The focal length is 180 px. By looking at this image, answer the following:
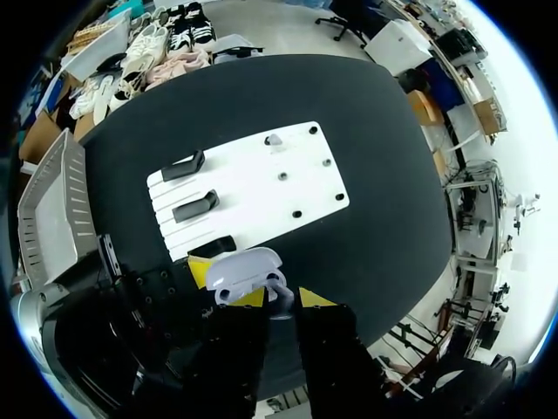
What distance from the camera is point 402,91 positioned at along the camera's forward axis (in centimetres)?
37.5

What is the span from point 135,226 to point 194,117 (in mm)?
202

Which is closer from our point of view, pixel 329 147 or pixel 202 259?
pixel 202 259

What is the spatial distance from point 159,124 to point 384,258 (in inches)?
19.57

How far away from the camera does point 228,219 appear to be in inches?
10.01

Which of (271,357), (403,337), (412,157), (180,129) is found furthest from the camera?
(403,337)

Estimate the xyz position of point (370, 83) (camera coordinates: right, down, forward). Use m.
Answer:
(0.224, -0.350, 0.338)

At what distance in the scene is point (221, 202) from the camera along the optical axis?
252 millimetres

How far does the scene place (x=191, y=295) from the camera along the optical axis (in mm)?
105

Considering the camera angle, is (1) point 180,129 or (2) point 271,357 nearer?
(1) point 180,129

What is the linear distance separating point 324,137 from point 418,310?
2.200m

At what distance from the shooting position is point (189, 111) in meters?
0.243

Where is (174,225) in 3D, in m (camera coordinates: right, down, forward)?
(-0.157, 0.009, 0.235)

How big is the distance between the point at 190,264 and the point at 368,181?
1.073ft

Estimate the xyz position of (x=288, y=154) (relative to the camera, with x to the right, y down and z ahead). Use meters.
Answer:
(0.008, -0.100, 0.275)

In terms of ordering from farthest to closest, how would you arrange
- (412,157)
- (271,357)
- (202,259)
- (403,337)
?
1. (403,337)
2. (412,157)
3. (271,357)
4. (202,259)

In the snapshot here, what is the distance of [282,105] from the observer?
281 millimetres

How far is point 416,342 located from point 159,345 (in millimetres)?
2542

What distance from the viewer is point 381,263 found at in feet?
1.091

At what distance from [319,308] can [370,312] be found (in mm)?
338

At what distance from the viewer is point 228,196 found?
0.254 metres

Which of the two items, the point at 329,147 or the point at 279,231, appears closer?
the point at 279,231

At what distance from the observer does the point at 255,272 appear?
0.323ft
